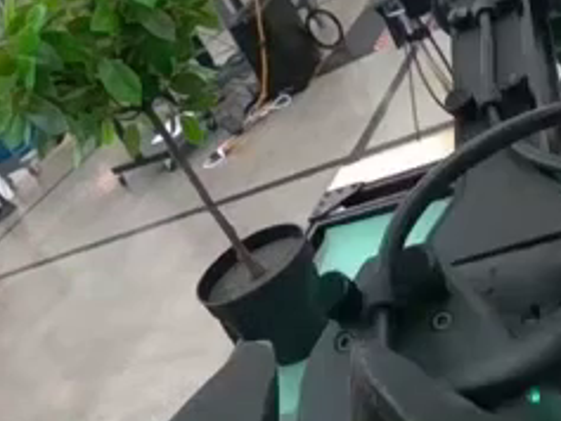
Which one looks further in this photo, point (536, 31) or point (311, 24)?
point (311, 24)

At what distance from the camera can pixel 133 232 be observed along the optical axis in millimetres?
4542

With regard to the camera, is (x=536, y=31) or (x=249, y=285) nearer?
(x=536, y=31)

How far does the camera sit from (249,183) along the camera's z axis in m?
4.176

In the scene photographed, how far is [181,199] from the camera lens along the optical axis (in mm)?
4591

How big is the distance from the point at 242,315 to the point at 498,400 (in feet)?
1.763

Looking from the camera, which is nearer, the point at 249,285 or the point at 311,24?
the point at 249,285

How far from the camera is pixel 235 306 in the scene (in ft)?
2.319

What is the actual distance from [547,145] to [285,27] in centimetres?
500.5

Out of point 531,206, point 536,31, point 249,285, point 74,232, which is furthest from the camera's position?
point 74,232

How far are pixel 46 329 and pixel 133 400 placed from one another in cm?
126.5

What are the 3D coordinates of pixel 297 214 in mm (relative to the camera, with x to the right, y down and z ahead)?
(69, 19, 3504)

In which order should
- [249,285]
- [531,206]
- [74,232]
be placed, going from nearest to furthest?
1. [531,206]
2. [249,285]
3. [74,232]

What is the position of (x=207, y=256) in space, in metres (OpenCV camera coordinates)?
(-0.355, 0.222, 3.656)

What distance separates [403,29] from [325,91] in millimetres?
3543

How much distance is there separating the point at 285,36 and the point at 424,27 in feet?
13.057

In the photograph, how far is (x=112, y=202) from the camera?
535.3 centimetres

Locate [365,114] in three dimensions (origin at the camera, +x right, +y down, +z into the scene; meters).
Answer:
(0.443, -0.504, 4.119)

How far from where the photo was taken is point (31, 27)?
0.588 m

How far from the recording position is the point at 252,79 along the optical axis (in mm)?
5364

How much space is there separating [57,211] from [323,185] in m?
2.968

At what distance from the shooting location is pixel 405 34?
52.19 inches

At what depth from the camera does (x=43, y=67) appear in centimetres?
58.3
